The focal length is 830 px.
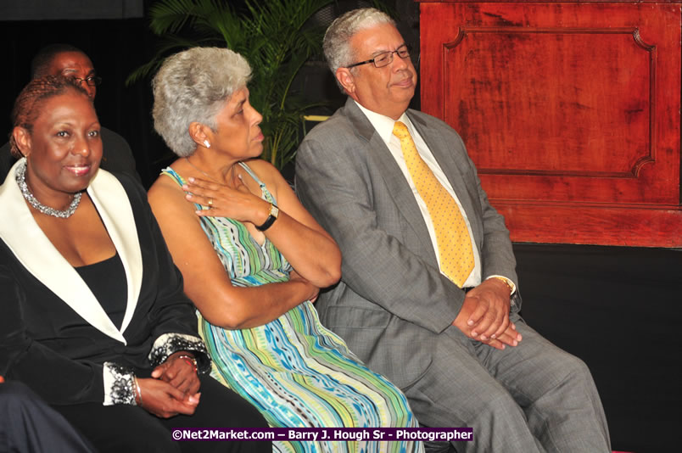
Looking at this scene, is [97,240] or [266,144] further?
[266,144]

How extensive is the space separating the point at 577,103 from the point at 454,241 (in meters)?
2.94

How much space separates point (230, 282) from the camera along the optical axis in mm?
2230

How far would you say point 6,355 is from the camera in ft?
5.98

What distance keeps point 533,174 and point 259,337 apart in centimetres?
345

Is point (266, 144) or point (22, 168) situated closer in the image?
point (22, 168)

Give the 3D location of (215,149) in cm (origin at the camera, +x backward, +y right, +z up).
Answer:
(-244, -37, 23)

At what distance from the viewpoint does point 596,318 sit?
13.2ft

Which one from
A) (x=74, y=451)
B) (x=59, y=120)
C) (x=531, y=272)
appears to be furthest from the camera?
(x=531, y=272)

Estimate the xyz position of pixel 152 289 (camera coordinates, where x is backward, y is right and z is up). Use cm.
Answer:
(-211, -48, -16)

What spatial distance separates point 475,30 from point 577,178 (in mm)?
1156

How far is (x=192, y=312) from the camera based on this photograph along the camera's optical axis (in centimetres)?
220

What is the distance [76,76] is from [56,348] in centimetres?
221

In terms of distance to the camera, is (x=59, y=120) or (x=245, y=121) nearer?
(x=59, y=120)

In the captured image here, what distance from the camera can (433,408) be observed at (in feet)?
7.67

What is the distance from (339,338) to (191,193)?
2.03 ft

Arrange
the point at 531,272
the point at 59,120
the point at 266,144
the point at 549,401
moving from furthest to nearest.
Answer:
the point at 266,144, the point at 531,272, the point at 549,401, the point at 59,120

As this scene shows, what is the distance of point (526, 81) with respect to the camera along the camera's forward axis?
5.28 meters

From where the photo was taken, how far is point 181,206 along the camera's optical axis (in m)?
2.30

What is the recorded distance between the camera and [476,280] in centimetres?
272

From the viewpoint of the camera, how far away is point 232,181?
2545 mm

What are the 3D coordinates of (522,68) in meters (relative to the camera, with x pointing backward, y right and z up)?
(-5.28, 1.16, 1.01)

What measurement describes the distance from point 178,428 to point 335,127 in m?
1.10
